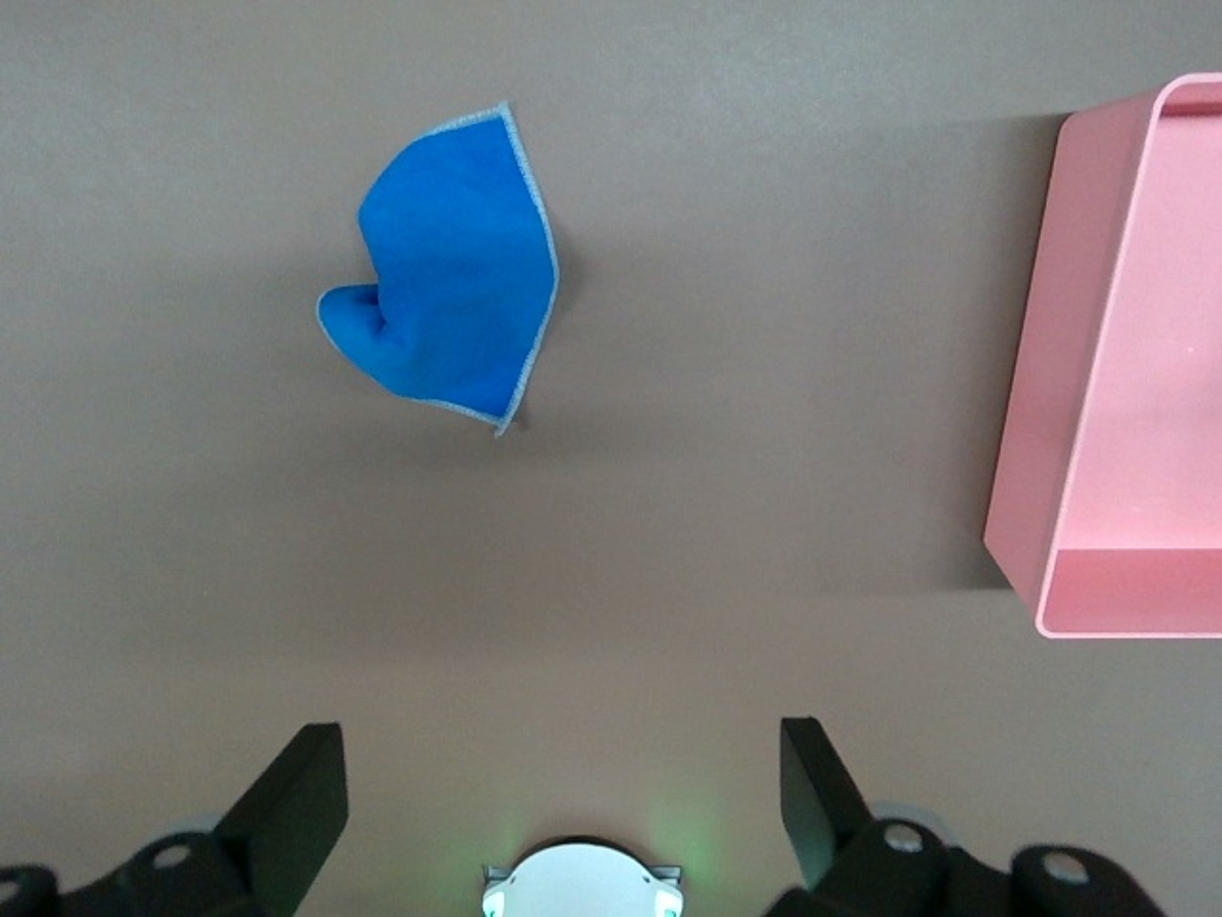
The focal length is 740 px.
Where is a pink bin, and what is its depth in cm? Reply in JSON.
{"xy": [1104, 514], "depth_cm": 54.6}
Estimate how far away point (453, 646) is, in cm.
60.4
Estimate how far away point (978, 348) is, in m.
0.503
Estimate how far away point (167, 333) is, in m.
0.513
